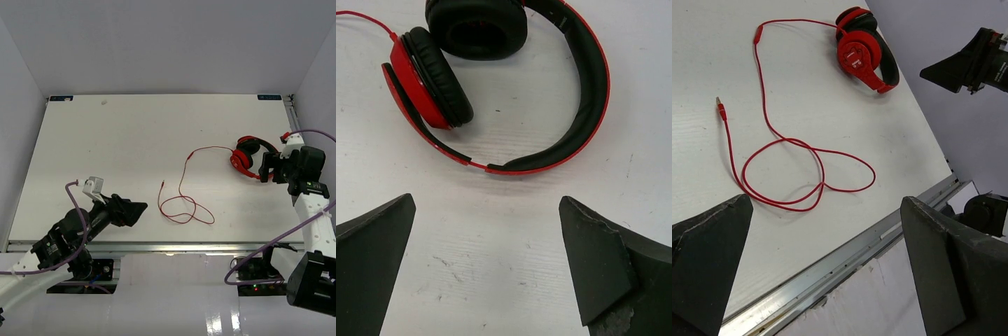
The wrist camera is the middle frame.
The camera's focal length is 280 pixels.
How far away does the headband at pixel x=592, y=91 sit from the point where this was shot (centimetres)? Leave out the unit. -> 25.3
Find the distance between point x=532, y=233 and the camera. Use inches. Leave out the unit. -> 10.7
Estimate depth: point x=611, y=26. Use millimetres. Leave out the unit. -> 291
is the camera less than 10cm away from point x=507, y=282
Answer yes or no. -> No.
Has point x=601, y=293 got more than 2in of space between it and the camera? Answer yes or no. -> Yes.
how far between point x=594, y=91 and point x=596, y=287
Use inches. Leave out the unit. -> 7.7
